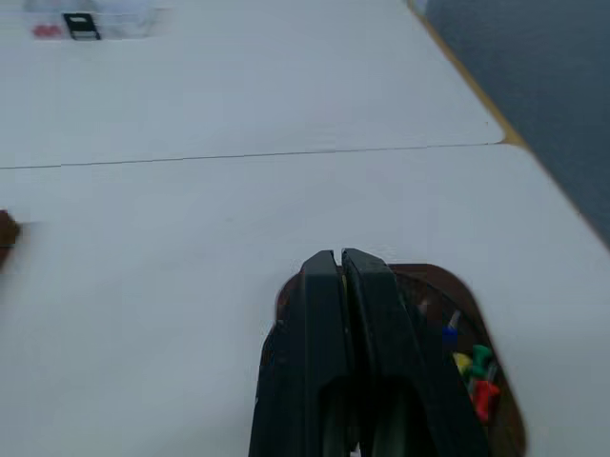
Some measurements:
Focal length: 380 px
<question>Depth of the spot at (421, 148) from the viewer?</question>
<answer>It's about 264 millimeters away.</answer>
<question>Give the depth of the dark brown tray seen at (449, 287) relative to the camera.</question>
<answer>Depth: 180 millimeters.</answer>
<question>How far apart are the dark brown tray seen at (449, 287) and the spot at (19, 247) in real space, point to point?</question>
<answer>About 220 millimeters, straight-line.</answer>
<question>how far the spot at (395, 148) from the spot at (324, 300)</question>
<answer>I'd say 216 millimeters.</answer>
<question>What's the distance to the spot at (324, 300) from the camera position?</question>
<answer>About 69 millimeters.</answer>
<question>Determine whether the spot at (70, 26) or the spot at (395, 148) is closer to the camera.</question>
<answer>The spot at (395, 148) is in front.</answer>
<question>I need to know: is the spot at (19, 247) over 100 millimeters from the camera?</question>
<answer>Yes</answer>
<question>The spot at (388, 325) vs the spot at (97, 169), which is nearer the lens?</question>
<answer>The spot at (388, 325) is closer.</answer>
